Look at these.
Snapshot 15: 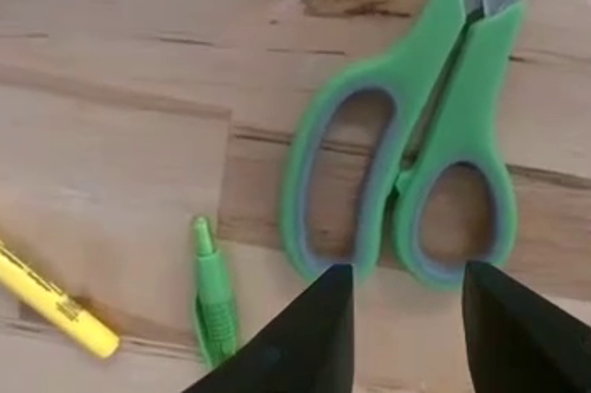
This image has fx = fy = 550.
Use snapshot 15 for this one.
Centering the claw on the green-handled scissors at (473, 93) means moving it 0.023 meters to the right and 0.027 meters up.
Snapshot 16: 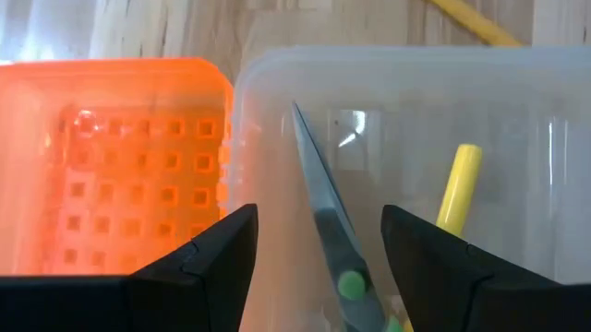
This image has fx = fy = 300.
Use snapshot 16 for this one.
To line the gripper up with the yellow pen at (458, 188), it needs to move 0.056 meters to the right.
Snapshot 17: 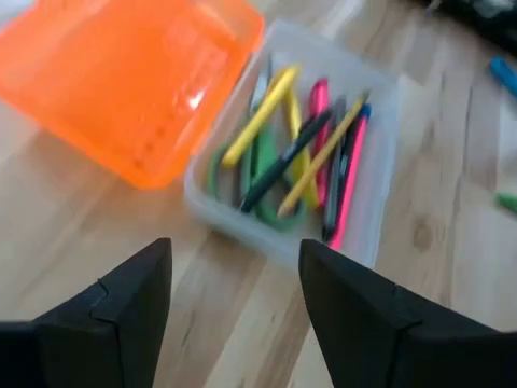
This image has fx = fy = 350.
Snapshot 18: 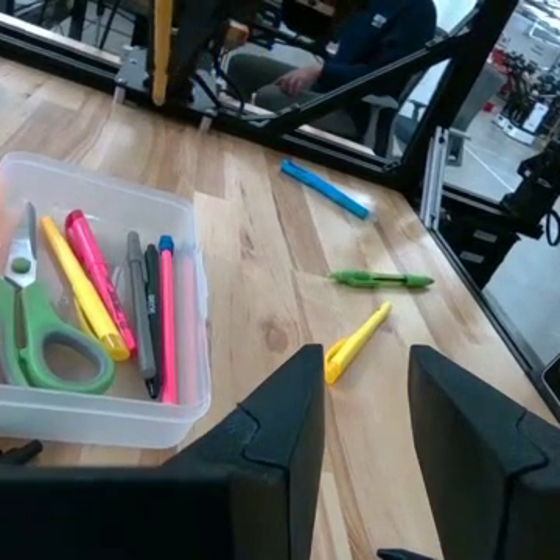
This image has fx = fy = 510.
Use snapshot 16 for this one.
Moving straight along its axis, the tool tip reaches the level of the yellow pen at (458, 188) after 0.017 meters.
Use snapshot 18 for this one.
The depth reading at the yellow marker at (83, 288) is 0.302 meters.
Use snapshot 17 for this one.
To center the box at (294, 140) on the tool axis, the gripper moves 0.056 meters to the right and 0.004 meters up.
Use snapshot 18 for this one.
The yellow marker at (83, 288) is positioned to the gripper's left.
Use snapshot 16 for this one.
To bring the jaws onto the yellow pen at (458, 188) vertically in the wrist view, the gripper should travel 0.006 meters up.
